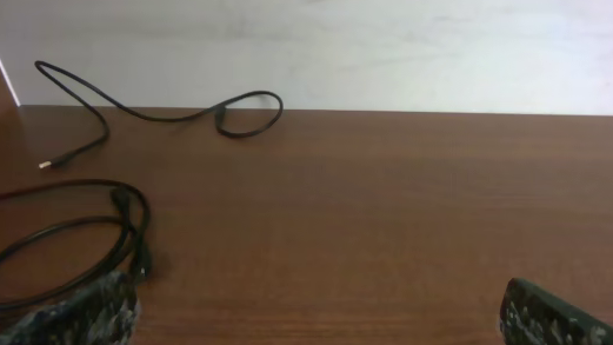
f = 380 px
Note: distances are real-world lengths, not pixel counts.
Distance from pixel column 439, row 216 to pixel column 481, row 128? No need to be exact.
232 millimeters or so.
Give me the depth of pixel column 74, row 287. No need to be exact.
Pixel column 74, row 287 sits about 331 millimeters away.
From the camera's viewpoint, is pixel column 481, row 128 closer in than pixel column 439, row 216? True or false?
False
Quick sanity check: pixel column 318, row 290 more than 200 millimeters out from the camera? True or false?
True
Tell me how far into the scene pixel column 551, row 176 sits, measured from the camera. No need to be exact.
443 millimeters from the camera.
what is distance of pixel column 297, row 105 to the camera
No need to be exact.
Depth: 631 millimeters.
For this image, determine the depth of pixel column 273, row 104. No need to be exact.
Close to 633 millimeters.
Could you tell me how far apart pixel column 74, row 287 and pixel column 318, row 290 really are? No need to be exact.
Roughly 203 millimeters.
